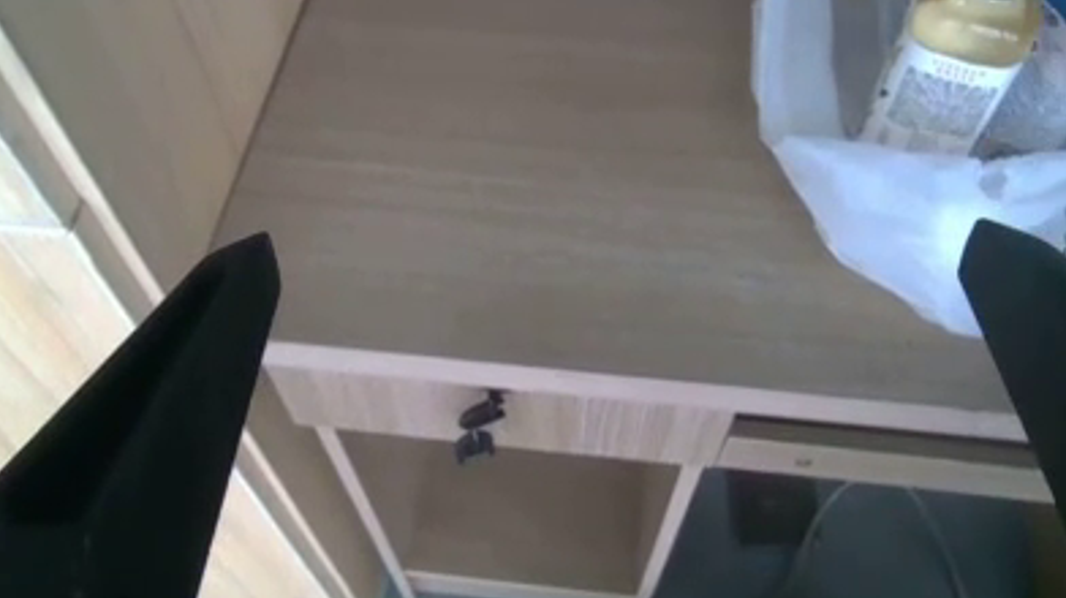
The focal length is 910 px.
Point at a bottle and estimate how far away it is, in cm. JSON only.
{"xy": [972, 31], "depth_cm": 44.5}
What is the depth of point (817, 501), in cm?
119.9
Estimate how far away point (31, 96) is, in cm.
36.0
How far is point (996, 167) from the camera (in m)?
0.426
